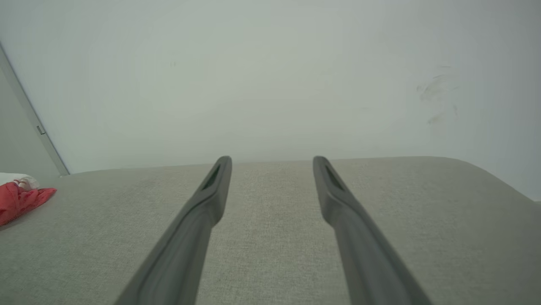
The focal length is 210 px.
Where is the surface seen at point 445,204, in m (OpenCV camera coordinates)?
(0.261, 0.080, 0.300)

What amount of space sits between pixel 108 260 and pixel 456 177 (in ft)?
1.871

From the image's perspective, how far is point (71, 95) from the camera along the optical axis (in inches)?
27.99

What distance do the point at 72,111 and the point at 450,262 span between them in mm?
1102

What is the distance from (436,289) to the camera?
0.196m

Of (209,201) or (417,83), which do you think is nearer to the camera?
(209,201)

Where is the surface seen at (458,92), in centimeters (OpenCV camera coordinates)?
(51.1, -15.6, 54.2)

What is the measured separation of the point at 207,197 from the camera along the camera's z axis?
8.2 cm

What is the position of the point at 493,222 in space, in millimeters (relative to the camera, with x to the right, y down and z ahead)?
(298, 97, 260)

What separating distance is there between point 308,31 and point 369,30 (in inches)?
6.04

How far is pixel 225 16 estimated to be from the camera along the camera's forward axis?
0.550 m

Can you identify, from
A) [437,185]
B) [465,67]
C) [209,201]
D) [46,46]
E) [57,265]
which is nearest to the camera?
[209,201]

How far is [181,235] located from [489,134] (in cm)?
83.7

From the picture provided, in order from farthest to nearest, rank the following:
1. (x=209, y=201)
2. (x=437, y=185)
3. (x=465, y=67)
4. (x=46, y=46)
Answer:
(x=46, y=46)
(x=465, y=67)
(x=437, y=185)
(x=209, y=201)

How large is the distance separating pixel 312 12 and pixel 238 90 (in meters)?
0.287

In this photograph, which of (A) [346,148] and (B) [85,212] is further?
(A) [346,148]

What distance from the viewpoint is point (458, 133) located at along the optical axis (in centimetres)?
58.3

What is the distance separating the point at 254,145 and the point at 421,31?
1.795 feet

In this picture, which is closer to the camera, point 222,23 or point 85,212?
point 85,212

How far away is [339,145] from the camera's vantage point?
0.649m

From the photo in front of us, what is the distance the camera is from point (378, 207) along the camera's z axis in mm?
305

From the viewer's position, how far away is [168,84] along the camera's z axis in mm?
646

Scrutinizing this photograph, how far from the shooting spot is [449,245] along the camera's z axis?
23.8 centimetres
